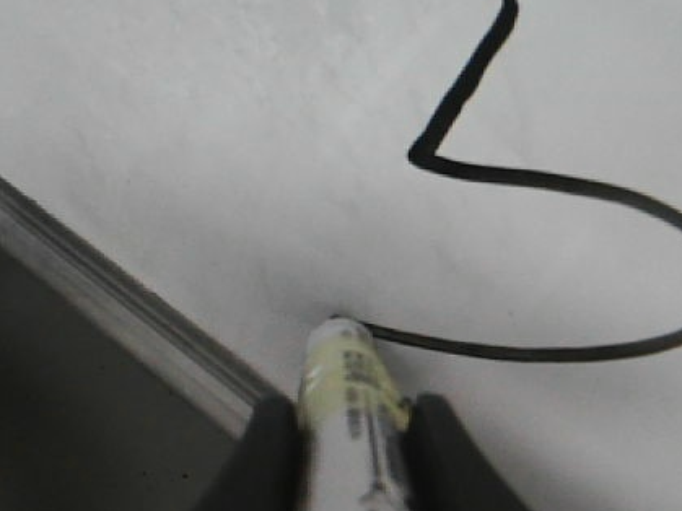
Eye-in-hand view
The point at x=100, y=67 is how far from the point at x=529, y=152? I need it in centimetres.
Roughly 11.8 centimetres in a straight line.
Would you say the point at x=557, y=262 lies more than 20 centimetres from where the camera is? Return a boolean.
false
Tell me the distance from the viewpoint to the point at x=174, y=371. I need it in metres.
It's 0.223 metres away.
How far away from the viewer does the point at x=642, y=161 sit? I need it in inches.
Somewhere near 6.0 inches.
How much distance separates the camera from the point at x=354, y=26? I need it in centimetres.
17.4 centimetres from the camera.
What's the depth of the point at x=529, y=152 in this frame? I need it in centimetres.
16.2 centimetres from the camera.
